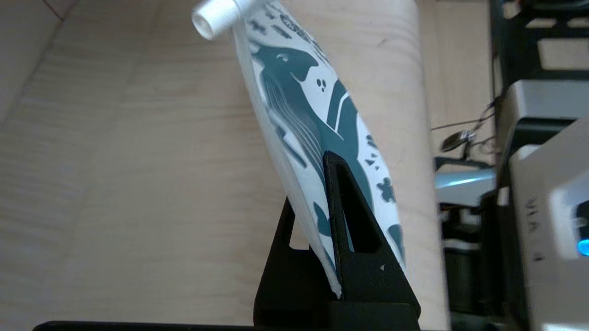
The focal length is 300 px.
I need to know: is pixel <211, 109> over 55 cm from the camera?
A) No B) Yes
A
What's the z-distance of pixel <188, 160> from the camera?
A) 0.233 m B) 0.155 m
A
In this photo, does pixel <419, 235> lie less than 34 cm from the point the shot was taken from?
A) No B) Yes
B
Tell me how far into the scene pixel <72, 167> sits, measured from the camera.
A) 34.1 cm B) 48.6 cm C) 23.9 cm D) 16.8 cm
C
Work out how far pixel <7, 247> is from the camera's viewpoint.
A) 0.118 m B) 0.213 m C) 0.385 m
B
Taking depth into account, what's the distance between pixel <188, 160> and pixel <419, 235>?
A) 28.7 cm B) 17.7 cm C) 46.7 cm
B
